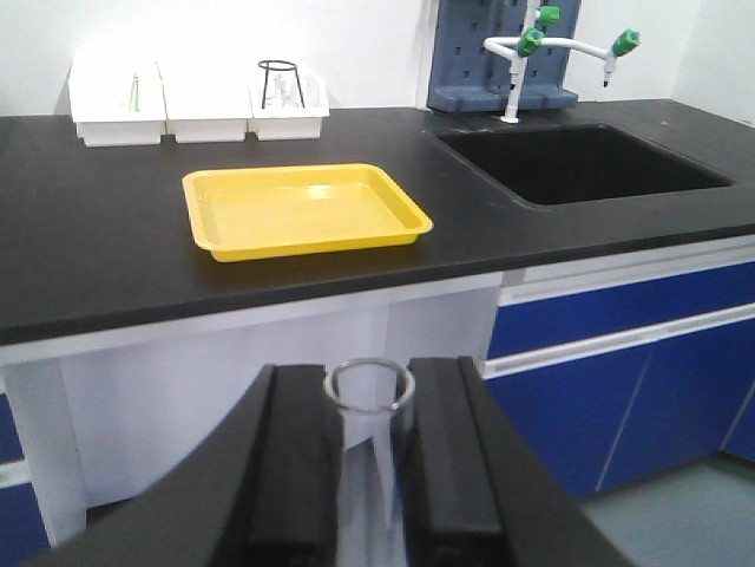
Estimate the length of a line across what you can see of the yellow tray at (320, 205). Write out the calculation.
True span ≈ 33.2 cm
Opposite edges: (190, 218), (407, 197)
Span in the image = sqrt((407 - 190)^2 + (218 - 197)^2) = 218 px
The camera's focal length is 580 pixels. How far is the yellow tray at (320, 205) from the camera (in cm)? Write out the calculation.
Distance = focal length * true span / span in the image = 580 * 33.2 / 218 = 88.3 cm
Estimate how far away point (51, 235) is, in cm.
79.0
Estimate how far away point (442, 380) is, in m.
0.11
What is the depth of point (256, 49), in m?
1.31
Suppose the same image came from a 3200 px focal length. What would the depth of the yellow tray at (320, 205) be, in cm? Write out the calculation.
Distance = focal length * true span / span in the image = 3200 * 33.2 / 218 = 487.3 cm
